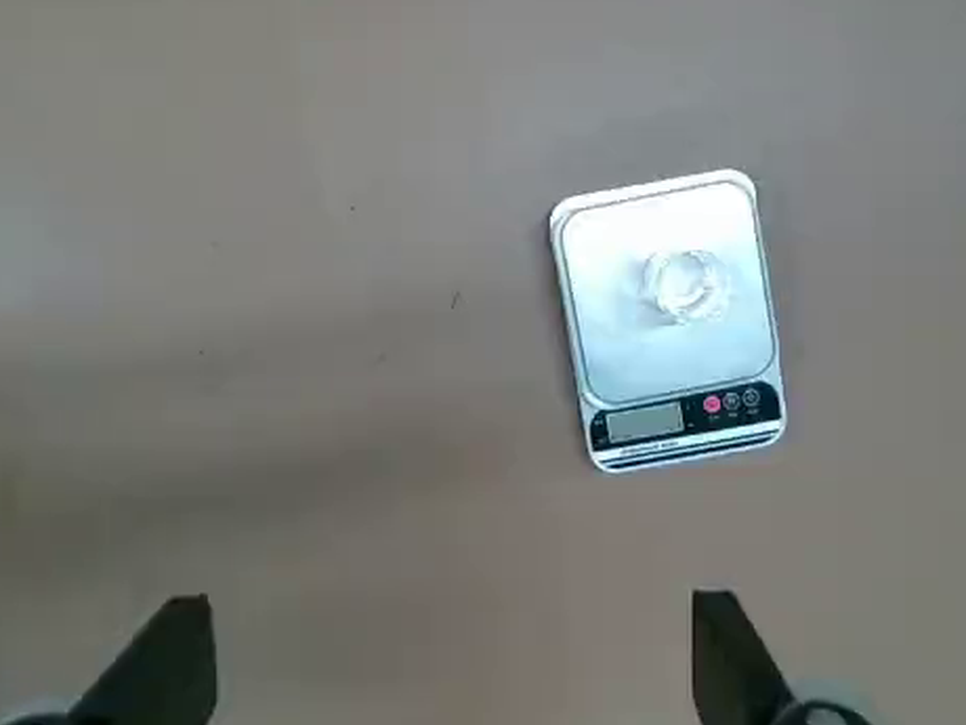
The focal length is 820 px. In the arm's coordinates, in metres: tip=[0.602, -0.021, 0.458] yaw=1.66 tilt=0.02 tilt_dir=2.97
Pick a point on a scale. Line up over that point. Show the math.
Scale: pixel (662, 272)
Spot straight below the gripper: (492, 325)
Error right in the image ≈ 0.117 m
Error up in the image ≈ 0.041 m
Image right, in the arm's axes = (cos(yaw), sin(yaw)) = (cos(1.66), sin(1.66)) = (-0.089, 0.996)
Image up, in the arm's axes = (-sin(yaw), cos(yaw)) = (-0.996, -0.089)
Move = error right × image right + error up × image up = 0.117 × (-0.089, 0.996) + 0.041 × (-0.996, -0.089) = (-0.051, 0.113) m
Target = tip + move = (0.602, -0.021) + (-0.051, 0.113) = (0.551, 0.092) m
Distance to move = √((-0.051)² + 0.113²) = 0.124 m
Lined up before the move (within 0.02 m)? 0.124 ≥ 0.02, so no
